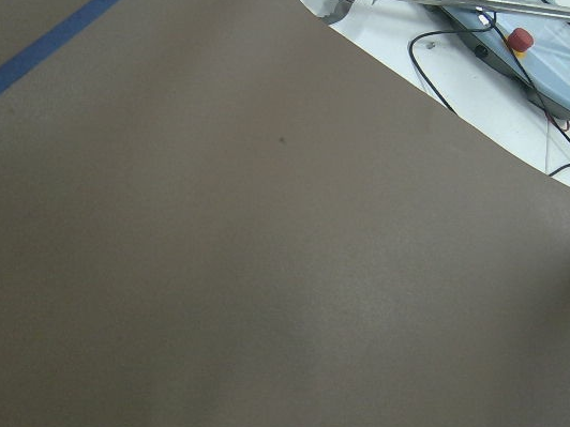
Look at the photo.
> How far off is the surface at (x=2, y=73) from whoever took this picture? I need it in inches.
9 in.
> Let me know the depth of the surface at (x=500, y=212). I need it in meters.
0.32 m.
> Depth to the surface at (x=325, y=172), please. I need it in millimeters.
275 mm.
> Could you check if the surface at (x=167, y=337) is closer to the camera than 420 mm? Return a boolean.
True
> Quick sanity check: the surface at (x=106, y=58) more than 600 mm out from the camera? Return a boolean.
False
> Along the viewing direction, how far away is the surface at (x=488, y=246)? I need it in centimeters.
30 cm.
